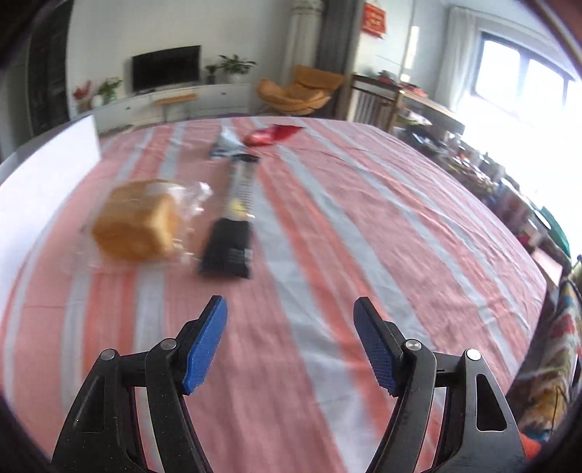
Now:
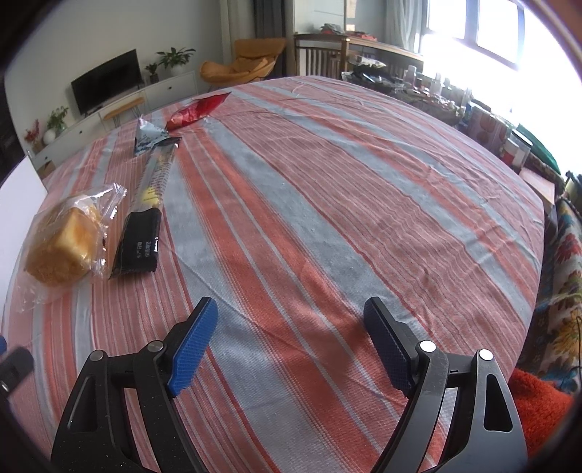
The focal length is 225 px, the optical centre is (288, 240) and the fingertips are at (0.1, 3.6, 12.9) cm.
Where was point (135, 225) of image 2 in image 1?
[227, 231]
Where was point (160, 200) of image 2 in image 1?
[249, 214]
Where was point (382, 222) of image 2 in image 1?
[424, 280]
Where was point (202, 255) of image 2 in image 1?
[292, 275]
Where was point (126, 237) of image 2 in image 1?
[217, 239]
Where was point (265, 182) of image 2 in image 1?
[341, 226]
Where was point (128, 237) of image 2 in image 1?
[220, 240]
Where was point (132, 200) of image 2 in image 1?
[220, 205]
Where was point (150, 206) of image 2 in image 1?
[241, 218]
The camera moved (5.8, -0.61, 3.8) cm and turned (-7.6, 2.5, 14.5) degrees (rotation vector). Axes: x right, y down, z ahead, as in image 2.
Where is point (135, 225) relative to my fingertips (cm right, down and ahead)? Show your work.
In image 1: (227, 231)
Lens distortion: too large to triangulate
Depth ≈ 15.0 cm
Right of the camera ≈ -12.3 cm
Down from the camera ≈ -1.2 cm
From the fingertips = (right, down, depth) - fingertips = (-12.3, -1.2, 15.0) - (0.1, 3.6, 12.9) = (-12.4, -4.8, 2.1) cm
Would closing now pinch that exact spot? no
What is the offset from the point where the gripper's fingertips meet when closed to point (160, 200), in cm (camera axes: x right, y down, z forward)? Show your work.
In image 1: (249, 214)
Lens distortion: too large to triangulate
Depth ≈ 17.5 cm
Right of the camera ≈ -11.4 cm
Down from the camera ≈ -3.6 cm
From the fingertips = (right, down, depth) - fingertips = (-11.4, -3.6, 17.5) - (0.1, 3.6, 12.9) = (-11.5, -7.2, 4.6) cm
Would closing now pinch that exact spot? no
